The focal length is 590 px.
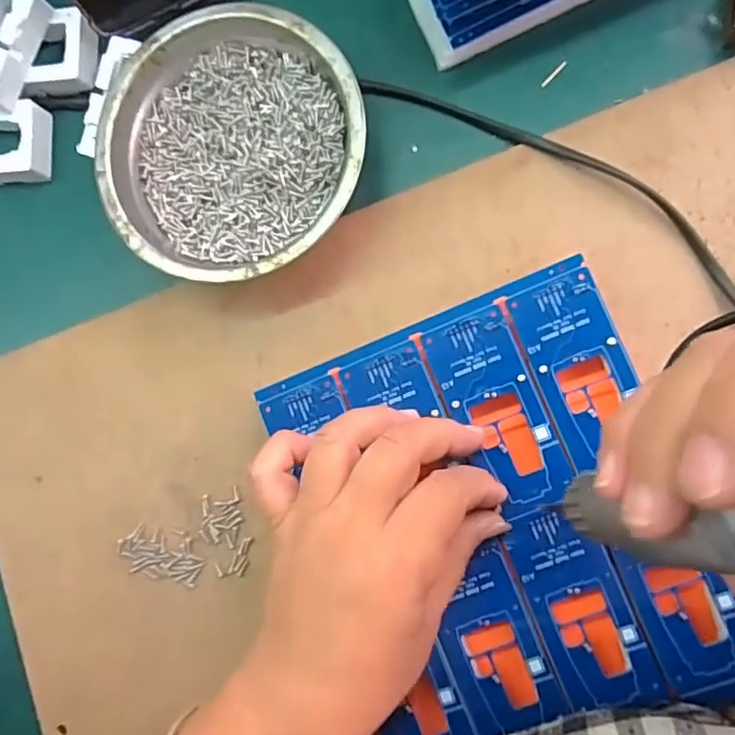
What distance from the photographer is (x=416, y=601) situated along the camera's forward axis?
0.693ft

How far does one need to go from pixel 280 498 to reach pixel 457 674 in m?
0.111

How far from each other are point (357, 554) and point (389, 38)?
0.835 ft

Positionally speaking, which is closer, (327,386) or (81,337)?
(327,386)

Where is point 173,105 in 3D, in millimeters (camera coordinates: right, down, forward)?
(-95, -129, 296)

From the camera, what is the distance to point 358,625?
208 millimetres

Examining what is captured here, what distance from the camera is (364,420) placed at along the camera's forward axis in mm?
243

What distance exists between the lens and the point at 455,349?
0.265 meters

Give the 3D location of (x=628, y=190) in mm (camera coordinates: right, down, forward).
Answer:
(121, -81, 270)

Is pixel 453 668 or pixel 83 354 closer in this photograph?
pixel 453 668

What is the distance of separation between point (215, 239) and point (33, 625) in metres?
0.221

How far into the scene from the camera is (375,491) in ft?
0.727

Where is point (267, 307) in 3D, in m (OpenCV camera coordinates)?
(-0.050, -0.030, 0.301)

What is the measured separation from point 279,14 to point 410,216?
107 millimetres

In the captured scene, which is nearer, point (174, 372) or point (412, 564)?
point (412, 564)

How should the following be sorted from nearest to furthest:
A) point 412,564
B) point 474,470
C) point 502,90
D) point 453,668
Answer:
1. point 412,564
2. point 474,470
3. point 453,668
4. point 502,90

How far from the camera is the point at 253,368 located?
0.988 ft

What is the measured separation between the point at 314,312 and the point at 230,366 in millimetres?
52

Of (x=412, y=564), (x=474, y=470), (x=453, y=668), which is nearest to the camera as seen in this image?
(x=412, y=564)

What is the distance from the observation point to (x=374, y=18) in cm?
30.9

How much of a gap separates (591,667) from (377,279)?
19.6 centimetres

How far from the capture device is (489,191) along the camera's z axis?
0.283m

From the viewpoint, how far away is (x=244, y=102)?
291 millimetres
